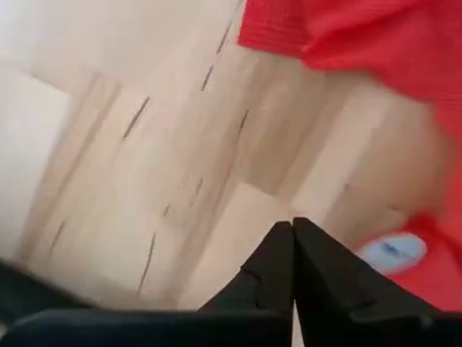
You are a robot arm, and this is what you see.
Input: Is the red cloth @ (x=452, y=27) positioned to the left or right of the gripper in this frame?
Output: right
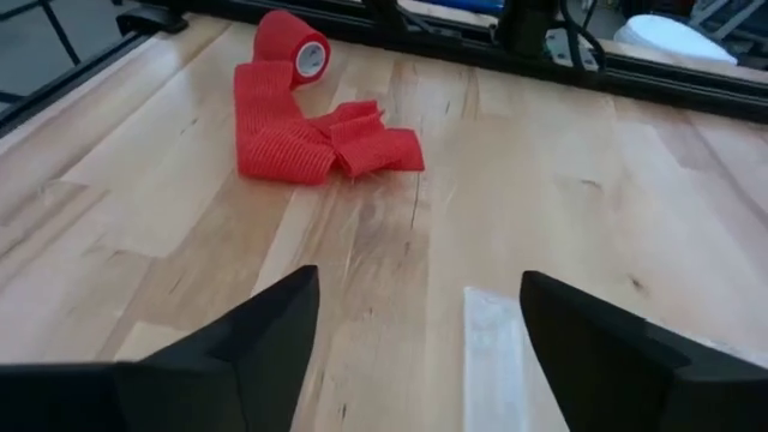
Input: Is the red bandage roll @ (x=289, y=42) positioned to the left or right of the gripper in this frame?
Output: left
